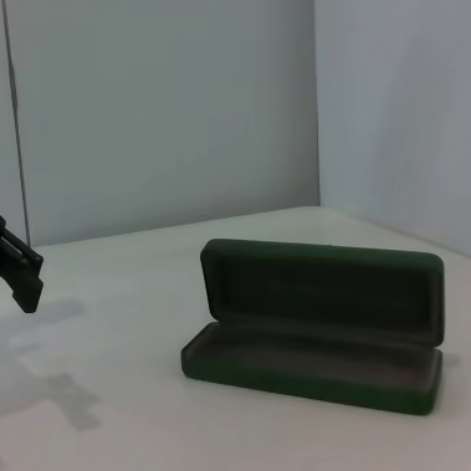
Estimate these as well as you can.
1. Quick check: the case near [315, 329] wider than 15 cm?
No.
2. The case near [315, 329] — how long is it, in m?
0.162
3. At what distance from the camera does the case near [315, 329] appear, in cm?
52.8
